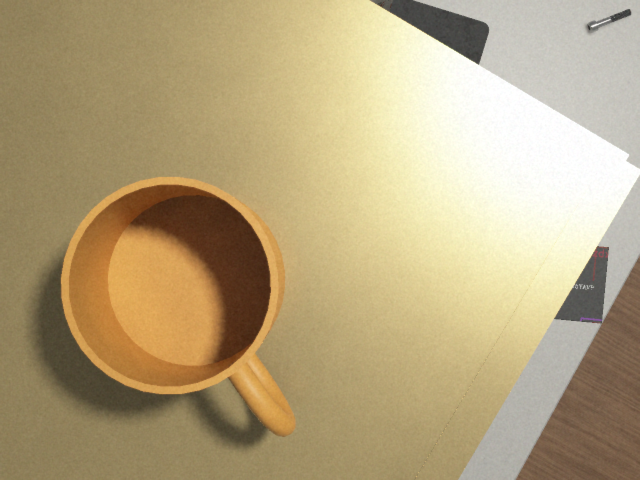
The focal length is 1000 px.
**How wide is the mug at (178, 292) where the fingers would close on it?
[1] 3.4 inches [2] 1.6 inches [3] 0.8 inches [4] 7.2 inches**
[1]

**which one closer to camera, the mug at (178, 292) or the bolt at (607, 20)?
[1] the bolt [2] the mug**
[2]

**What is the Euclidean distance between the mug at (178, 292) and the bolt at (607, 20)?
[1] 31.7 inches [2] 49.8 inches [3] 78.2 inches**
[1]

